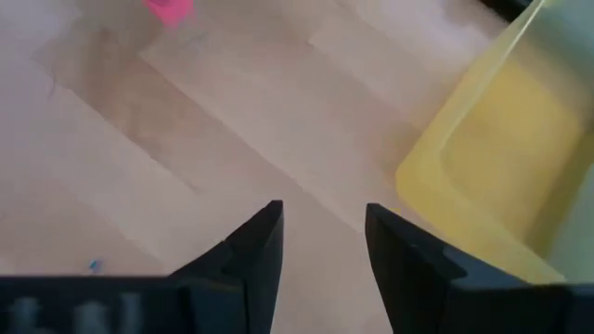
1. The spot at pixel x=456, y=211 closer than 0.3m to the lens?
Yes
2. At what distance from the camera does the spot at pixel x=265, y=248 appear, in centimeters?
7.7cm
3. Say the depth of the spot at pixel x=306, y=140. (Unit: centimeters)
21.3cm
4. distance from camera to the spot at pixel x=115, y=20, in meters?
0.210m
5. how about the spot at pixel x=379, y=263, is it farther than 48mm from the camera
Yes
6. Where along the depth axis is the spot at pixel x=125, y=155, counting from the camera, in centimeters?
19.1cm
